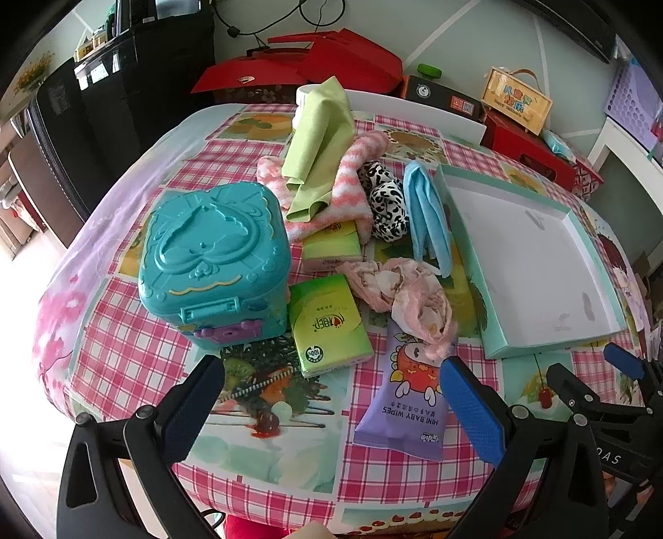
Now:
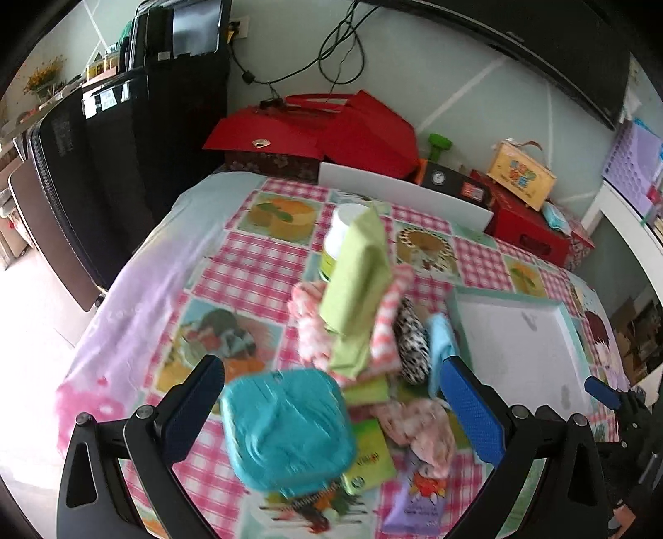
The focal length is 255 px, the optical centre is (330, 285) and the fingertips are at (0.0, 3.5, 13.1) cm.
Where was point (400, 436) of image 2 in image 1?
[374, 296]
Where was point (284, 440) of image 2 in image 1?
[195, 239]
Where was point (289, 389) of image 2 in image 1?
[216, 196]
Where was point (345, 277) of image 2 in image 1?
[304, 130]
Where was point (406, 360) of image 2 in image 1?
[379, 213]
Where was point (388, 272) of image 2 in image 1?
[351, 128]
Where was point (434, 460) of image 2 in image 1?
[423, 329]
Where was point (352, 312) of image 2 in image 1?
[310, 159]
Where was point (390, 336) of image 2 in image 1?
[355, 179]
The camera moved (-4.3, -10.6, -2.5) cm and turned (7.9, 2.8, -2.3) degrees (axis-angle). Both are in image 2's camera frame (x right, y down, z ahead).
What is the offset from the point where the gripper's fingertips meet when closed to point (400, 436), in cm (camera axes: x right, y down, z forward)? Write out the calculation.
Match in image 1: (374, 296)
Lens distortion: too large to triangulate
Depth by eye ≈ 19.5 cm
Right of the camera ≈ 6.3 cm
Down from the camera ≈ 13.6 cm
Offset = (right, down, depth) - fingertips = (6.3, 13.6, 19.5) - (0.0, 3.5, 13.1) = (6.3, 10.1, 6.4) cm
Would closing now pinch that exact spot? no
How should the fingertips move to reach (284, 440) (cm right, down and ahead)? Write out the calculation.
Match in image 1: (195, 239)
Lens distortion: too large to triangulate
Depth by eye ≈ 13.6 cm
Right of the camera ≈ -2.8 cm
Down from the camera ≈ 9.6 cm
Offset = (right, down, depth) - fingertips = (-2.8, 9.6, 13.6) - (0.0, 3.5, 13.1) = (-2.8, 6.1, 0.5) cm
Would closing now pinch that exact spot? no
